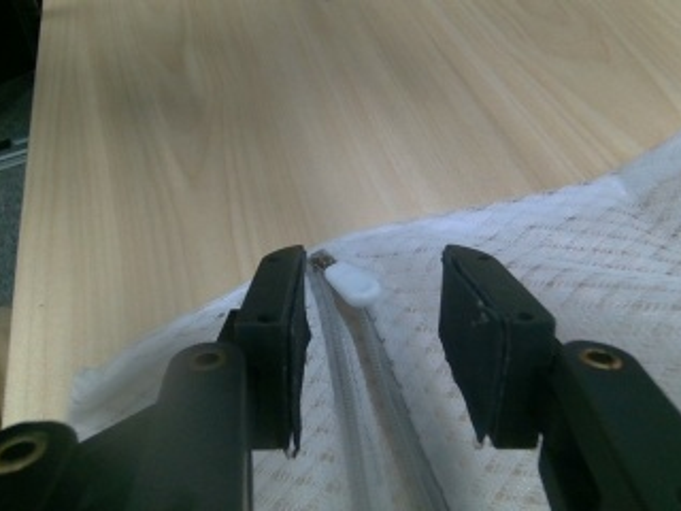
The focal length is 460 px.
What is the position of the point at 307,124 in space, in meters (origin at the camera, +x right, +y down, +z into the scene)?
(-0.014, -0.056, 0.196)

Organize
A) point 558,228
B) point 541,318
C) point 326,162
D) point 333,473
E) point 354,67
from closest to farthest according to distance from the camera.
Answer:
point 541,318 < point 333,473 < point 558,228 < point 326,162 < point 354,67

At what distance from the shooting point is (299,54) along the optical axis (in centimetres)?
22.1

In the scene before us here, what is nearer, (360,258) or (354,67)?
(360,258)

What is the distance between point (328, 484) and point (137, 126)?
0.171 metres

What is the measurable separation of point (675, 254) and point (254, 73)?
0.183 m

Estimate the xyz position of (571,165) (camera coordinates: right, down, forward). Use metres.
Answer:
(0.086, -0.034, 0.172)

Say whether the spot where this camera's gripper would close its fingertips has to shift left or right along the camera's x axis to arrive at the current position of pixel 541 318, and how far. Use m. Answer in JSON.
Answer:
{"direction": "right", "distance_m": 0.022}

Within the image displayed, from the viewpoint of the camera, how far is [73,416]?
0.131 meters

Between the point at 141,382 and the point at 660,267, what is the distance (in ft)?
0.520

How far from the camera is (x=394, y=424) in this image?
0.128 m

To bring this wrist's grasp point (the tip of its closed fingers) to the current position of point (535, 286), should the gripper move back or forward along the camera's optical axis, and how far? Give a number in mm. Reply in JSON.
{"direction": "forward", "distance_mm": 27}

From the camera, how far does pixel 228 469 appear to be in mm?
49

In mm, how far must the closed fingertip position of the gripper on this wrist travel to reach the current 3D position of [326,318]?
34

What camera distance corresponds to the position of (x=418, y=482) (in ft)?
0.395

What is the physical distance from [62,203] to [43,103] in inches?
2.77

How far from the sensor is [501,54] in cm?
20.8

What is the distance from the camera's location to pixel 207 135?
199mm

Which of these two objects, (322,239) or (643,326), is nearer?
(643,326)

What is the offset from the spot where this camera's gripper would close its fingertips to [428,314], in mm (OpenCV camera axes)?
(20, 12, 31)

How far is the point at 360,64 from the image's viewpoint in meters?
0.213

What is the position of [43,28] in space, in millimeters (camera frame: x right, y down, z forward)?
(-167, -127, 255)

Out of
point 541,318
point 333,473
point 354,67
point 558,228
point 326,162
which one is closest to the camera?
point 541,318

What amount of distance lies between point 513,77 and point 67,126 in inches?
7.97

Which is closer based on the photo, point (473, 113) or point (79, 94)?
point (473, 113)

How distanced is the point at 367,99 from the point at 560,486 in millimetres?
171

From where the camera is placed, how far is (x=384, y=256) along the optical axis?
155 millimetres
